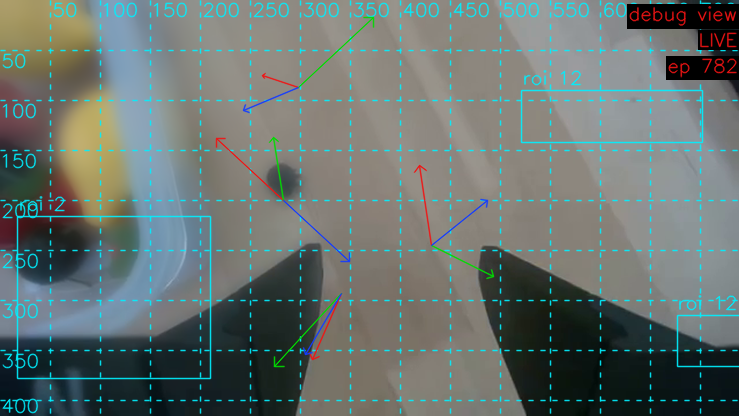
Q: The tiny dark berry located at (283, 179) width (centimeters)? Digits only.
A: 1.6
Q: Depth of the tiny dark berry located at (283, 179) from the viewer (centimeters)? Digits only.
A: 18.3
